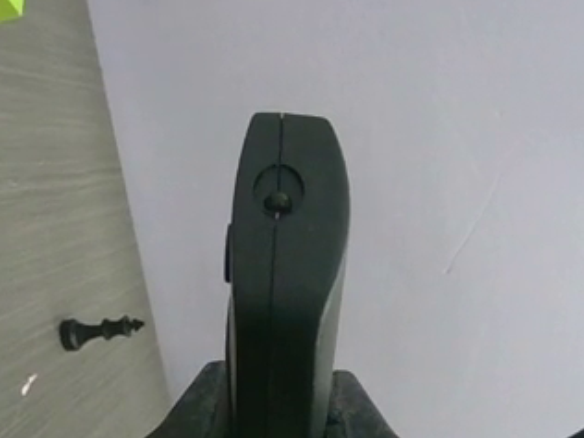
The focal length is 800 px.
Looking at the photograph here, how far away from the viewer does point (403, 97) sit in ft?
2.680

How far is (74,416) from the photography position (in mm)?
608

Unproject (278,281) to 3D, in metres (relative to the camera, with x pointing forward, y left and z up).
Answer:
(0.087, 0.002, -0.007)

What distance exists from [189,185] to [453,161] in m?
0.273

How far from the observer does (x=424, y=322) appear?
32.84 inches

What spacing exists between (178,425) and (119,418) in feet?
2.039

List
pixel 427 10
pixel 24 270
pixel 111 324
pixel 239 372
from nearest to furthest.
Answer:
pixel 239 372
pixel 24 270
pixel 111 324
pixel 427 10

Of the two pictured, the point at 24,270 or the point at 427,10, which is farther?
the point at 427,10

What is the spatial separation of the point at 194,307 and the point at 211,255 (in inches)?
2.32

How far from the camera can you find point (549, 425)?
0.828m

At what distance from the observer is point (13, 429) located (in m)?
0.515

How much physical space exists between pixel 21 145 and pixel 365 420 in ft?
1.817

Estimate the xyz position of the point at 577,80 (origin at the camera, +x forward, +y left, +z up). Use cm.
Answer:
(80.1, -28.2, 13.6)

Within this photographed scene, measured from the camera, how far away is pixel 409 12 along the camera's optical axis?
31.85 inches

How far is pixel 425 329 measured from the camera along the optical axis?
835mm

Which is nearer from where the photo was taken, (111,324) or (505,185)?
(111,324)

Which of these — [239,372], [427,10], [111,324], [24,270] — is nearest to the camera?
[239,372]

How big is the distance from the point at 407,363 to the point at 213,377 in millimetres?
732

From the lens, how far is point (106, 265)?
28.80 inches

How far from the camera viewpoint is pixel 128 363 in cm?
74.0

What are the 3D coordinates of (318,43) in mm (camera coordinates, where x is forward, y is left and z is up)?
(819, -27, 175)

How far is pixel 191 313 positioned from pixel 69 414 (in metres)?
0.263
